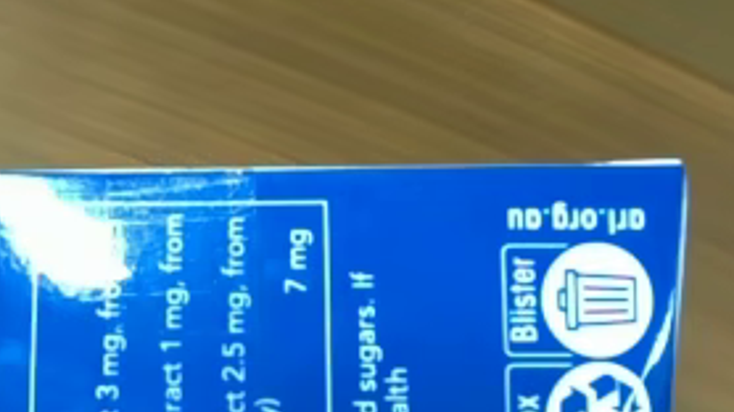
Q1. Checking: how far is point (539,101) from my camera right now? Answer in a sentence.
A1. Point (539,101) sits about 45 centimeters away.

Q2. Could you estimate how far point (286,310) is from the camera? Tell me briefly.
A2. 7 centimeters or so.

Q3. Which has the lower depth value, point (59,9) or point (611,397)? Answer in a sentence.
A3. It's point (611,397).

